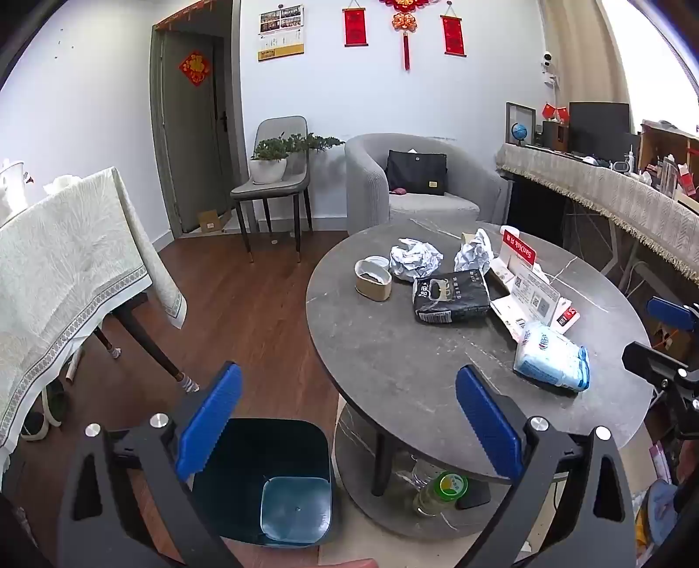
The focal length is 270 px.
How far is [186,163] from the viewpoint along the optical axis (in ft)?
6.32

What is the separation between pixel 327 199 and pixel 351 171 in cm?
65.0

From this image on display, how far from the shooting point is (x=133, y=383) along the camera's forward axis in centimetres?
75.1

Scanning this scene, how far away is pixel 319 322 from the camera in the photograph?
0.836ft

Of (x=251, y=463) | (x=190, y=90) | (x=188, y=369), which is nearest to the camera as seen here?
(x=251, y=463)

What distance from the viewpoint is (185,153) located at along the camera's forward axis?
187.7 centimetres

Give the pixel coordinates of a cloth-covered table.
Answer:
[66, 271]

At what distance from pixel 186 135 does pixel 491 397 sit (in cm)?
271.2

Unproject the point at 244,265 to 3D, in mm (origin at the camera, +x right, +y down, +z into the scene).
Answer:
(-609, -142, 1507)

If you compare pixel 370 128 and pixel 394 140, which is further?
pixel 370 128

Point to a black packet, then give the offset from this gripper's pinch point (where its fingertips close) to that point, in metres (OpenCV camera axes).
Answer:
[450,296], offset (0.098, -0.028, 0.111)

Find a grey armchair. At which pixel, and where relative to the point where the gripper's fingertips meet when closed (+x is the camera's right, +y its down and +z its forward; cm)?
(433, 205), offset (39.6, -42.1, 101.7)

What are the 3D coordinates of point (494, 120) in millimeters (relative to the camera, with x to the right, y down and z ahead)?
(971, -1114, 1319)

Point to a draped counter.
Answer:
(612, 188)

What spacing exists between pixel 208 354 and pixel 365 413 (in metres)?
0.93

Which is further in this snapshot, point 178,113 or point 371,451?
point 178,113

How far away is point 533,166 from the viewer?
1.08 metres

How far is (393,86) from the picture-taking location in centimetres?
130.1

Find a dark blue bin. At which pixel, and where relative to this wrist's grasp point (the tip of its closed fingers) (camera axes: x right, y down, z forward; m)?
(280, 481), offset (-0.165, 0.439, 0.394)

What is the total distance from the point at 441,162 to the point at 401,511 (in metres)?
1.45

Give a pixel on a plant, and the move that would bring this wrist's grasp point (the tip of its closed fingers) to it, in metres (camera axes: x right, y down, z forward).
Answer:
(273, 171), offset (-0.408, -0.690, 1.219)

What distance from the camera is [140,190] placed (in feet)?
5.10

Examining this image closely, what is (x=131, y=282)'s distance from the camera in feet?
1.46
